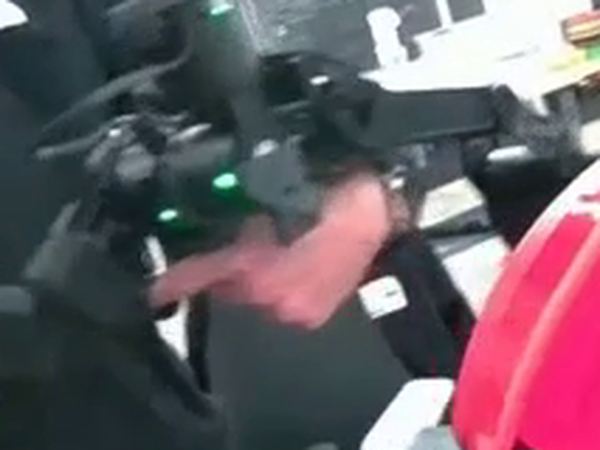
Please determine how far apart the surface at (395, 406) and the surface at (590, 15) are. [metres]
3.35 meters
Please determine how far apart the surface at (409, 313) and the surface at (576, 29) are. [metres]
3.23 meters
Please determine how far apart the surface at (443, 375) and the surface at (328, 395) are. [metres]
0.28 meters
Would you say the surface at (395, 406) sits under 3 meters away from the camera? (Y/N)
Y
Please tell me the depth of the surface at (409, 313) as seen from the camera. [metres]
1.66 meters
